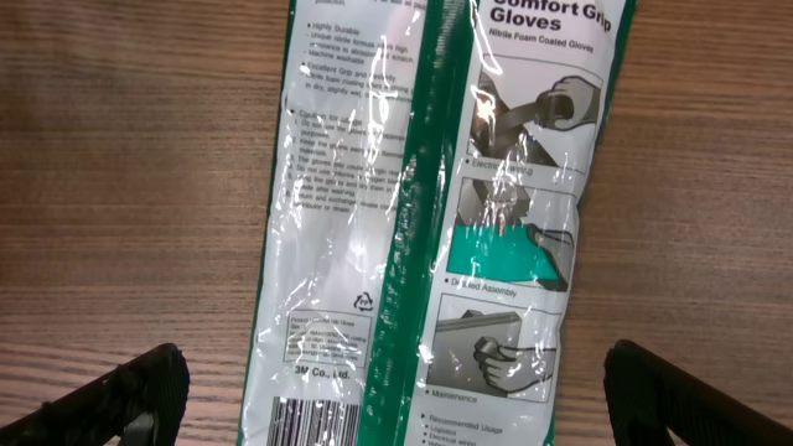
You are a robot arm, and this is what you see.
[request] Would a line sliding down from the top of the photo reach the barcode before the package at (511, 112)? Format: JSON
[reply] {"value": "no"}
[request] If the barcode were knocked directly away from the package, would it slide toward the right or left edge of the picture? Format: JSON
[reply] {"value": "left"}
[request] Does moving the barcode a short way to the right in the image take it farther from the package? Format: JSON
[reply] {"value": "no"}
